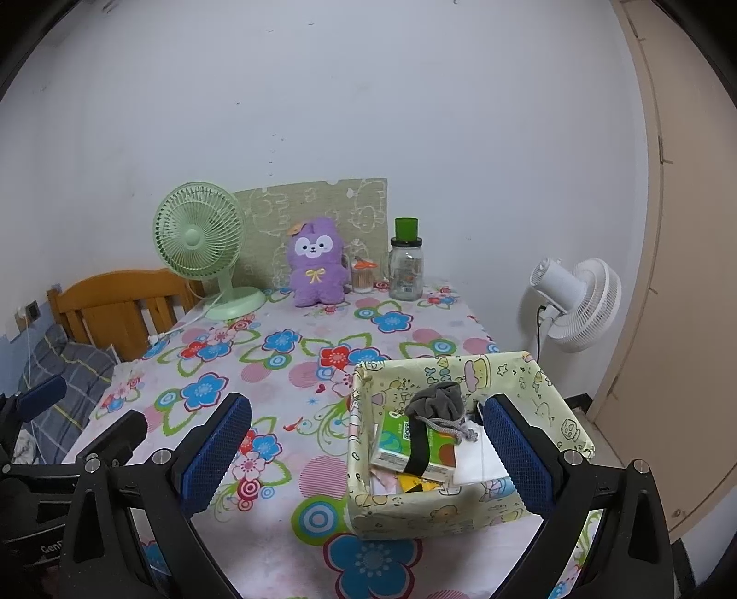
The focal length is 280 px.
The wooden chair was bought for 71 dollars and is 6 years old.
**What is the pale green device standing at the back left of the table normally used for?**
It is normally used to blow air and keep people cool.

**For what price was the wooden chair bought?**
The wooden chair was bought for 71 dollars.

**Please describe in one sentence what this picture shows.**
Two gripper fingers reach towards a table with a floral cover, on which there are a patterned bin of assorted items, a green fan, a purple plush toy and a glass jar, with a white fan to the right.

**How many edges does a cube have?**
A cube has twelve edges.

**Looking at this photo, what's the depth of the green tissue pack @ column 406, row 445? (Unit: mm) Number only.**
222

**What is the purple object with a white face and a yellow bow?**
It is a plush toy animal.

